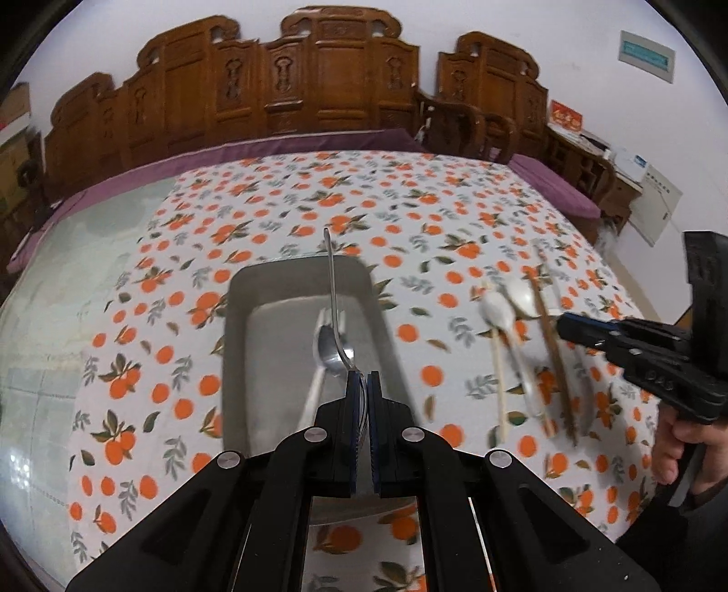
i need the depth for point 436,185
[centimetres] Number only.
48.8
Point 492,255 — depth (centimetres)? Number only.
36.1
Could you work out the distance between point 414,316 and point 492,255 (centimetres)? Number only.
17.5
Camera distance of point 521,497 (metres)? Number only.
0.053
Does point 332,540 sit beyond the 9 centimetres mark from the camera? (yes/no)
Yes
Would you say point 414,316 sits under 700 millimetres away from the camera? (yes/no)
Yes
